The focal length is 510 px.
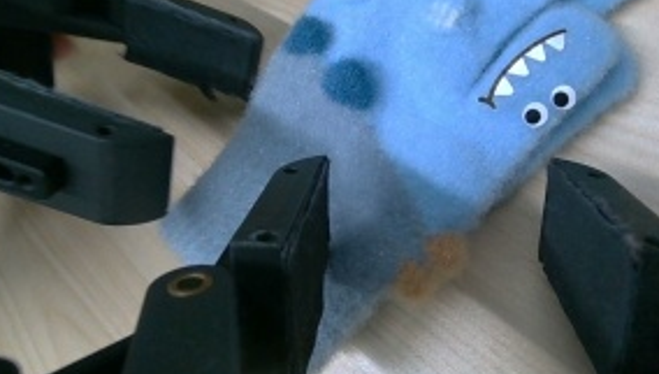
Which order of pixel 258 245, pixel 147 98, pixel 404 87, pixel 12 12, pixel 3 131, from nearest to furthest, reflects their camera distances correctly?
pixel 258 245 → pixel 3 131 → pixel 404 87 → pixel 12 12 → pixel 147 98

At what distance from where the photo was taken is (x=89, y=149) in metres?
0.099

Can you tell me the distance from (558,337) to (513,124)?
4.8 centimetres

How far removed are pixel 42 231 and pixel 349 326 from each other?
0.561ft

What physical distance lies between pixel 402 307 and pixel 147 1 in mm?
111

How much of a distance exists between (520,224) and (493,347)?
2.9cm

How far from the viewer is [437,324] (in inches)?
4.81

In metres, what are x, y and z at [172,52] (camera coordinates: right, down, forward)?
(-0.046, -0.041, 0.155)

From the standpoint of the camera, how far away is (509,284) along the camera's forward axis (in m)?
0.115

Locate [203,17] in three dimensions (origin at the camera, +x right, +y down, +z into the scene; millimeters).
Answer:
(-36, -49, 147)

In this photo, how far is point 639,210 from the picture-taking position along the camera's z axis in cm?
7.1

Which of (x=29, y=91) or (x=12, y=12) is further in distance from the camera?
(x=12, y=12)

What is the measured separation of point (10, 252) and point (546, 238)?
8.63 inches

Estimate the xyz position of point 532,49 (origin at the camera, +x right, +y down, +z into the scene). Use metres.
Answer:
(0.046, -0.031, 0.109)

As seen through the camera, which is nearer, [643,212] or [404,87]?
[643,212]

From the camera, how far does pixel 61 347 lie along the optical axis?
0.633 feet

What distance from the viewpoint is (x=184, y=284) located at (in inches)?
2.74

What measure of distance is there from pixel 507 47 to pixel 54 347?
0.605 feet

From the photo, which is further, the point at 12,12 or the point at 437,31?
the point at 12,12

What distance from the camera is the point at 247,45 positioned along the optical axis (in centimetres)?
14.9

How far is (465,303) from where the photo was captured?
0.392 ft

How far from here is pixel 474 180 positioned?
115 millimetres

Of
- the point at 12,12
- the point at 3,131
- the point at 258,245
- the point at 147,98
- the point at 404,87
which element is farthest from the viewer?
the point at 147,98
